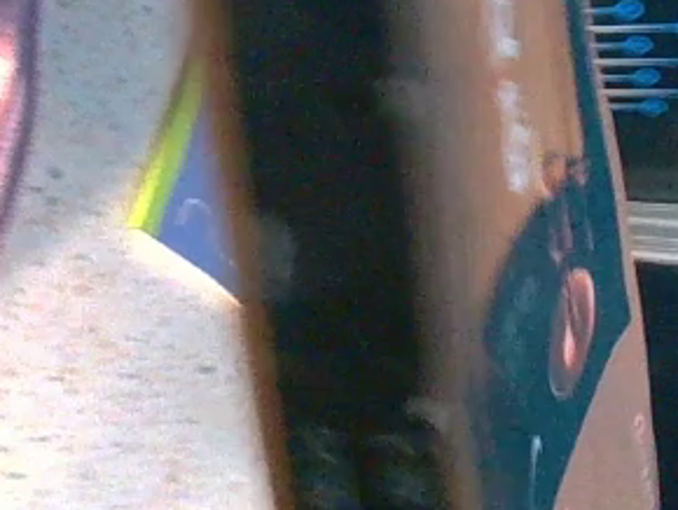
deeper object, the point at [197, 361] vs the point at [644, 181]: point at [644, 181]
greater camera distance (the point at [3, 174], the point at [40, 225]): point at [40, 225]
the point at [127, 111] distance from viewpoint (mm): 326
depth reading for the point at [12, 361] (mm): 295
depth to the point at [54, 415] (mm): 311
